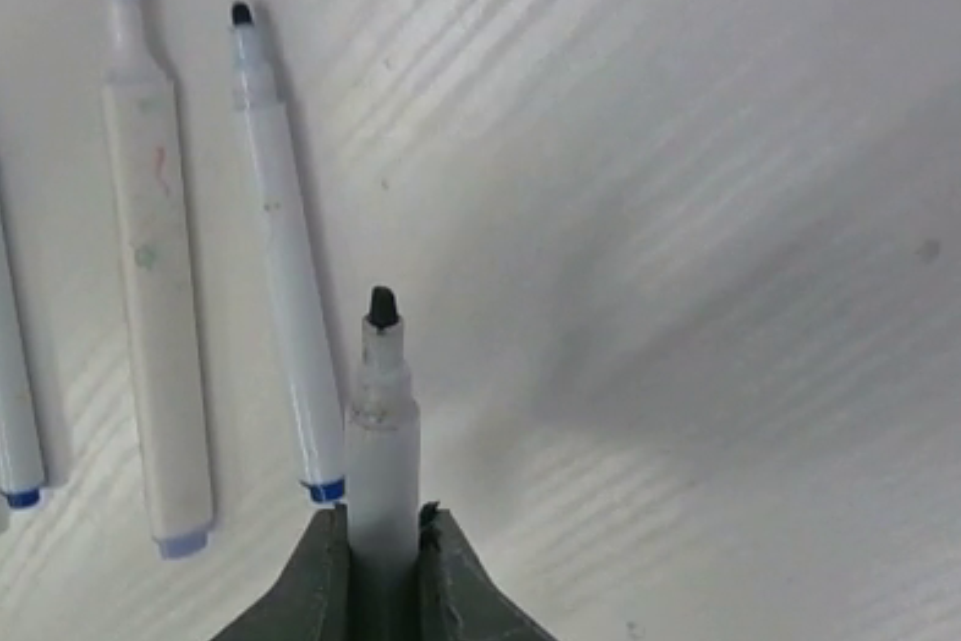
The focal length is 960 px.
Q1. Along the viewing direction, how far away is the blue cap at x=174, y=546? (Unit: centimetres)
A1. Approximately 19.1 centimetres

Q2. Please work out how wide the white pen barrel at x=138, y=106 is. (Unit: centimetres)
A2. Approximately 1.2 centimetres

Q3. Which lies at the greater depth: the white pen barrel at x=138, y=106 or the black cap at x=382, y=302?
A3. The white pen barrel

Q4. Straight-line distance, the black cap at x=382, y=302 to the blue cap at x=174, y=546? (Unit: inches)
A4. Approximately 4.0 inches

